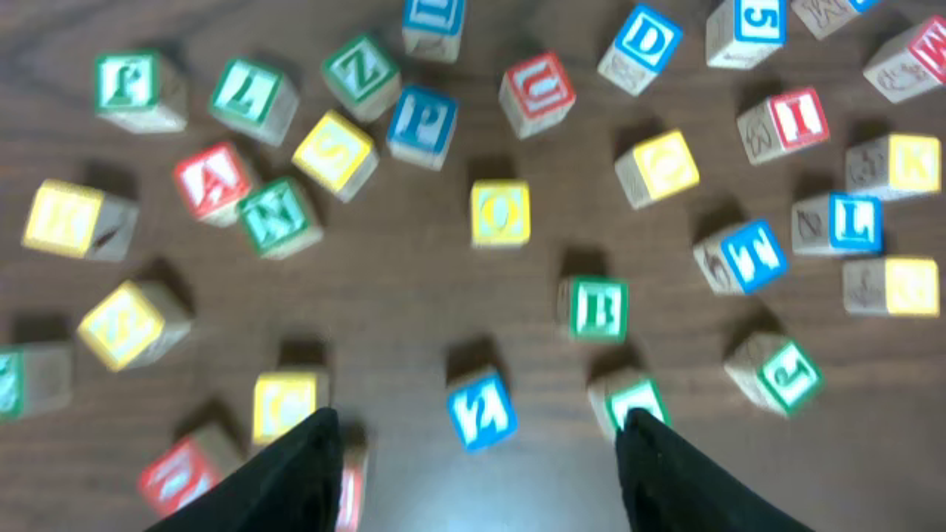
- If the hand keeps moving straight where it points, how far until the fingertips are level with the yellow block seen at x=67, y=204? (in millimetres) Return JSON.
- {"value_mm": 151}
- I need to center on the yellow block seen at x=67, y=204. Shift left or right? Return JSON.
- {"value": "left"}
